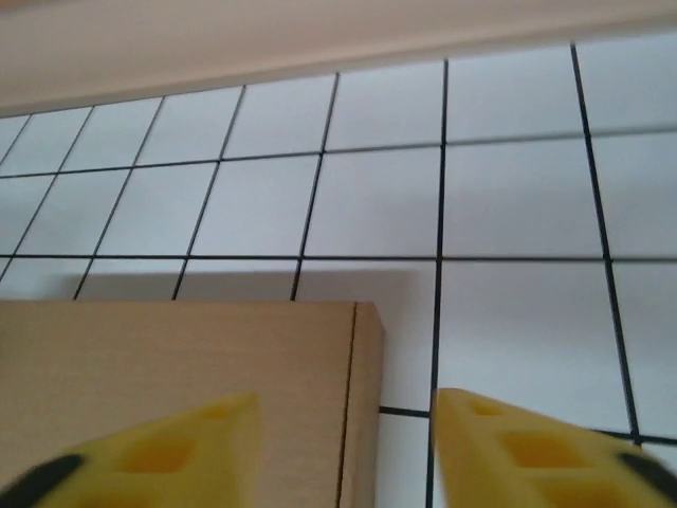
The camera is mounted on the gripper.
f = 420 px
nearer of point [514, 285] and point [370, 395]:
point [370, 395]
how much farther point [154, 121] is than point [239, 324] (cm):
20
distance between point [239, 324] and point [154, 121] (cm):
30
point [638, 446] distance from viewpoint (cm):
20
